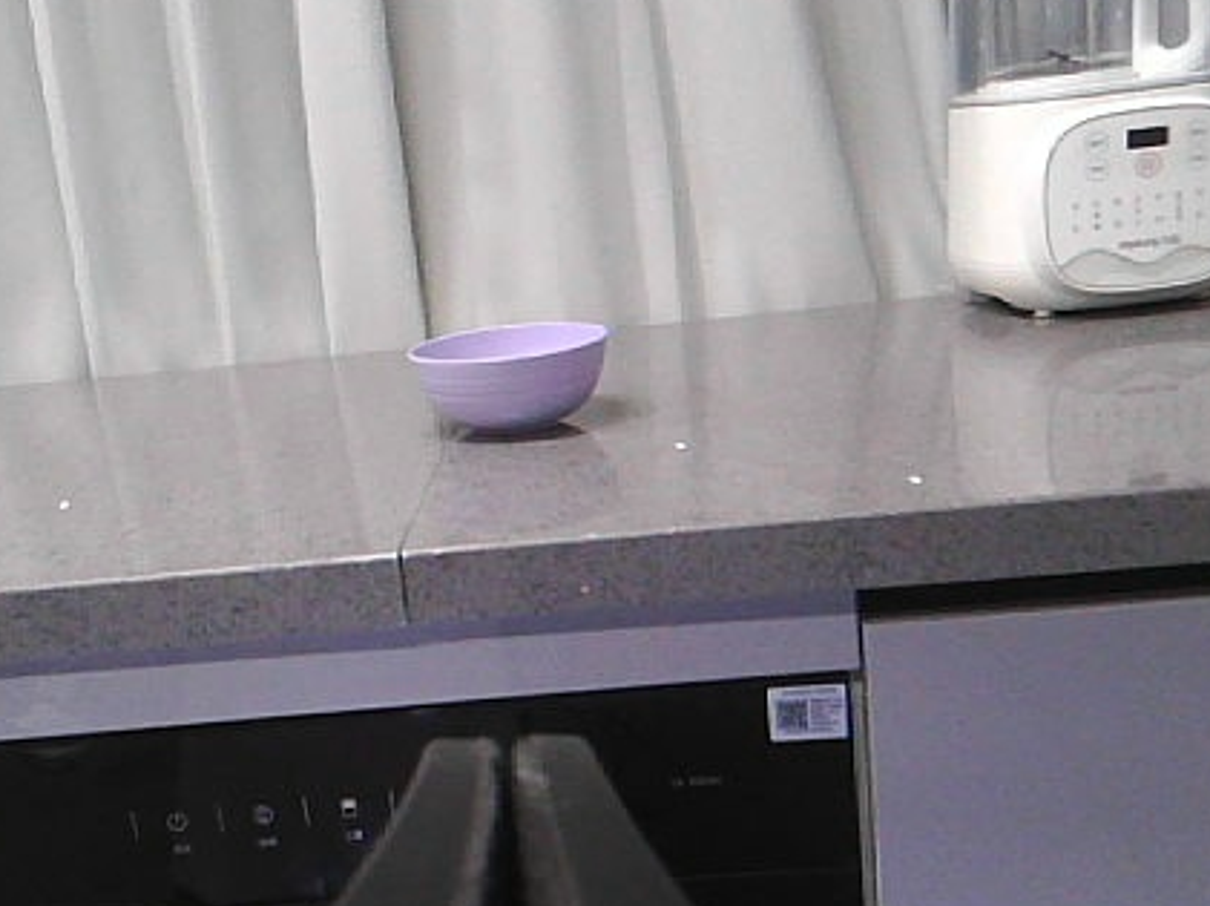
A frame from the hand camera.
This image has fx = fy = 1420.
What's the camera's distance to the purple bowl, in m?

0.918 m.

